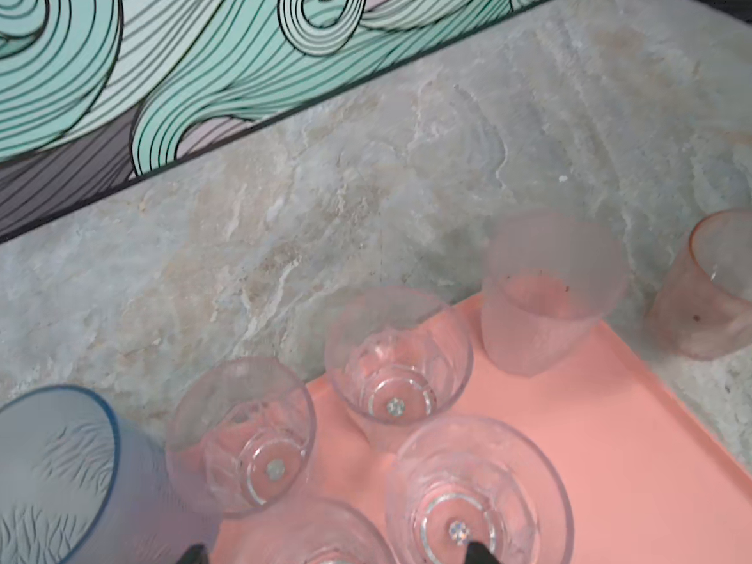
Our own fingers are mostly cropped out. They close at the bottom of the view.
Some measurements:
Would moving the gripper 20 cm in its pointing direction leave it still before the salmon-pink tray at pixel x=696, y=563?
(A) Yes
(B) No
B
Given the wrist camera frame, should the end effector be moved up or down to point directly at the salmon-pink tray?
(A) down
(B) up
A
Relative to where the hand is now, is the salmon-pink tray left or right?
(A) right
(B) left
A
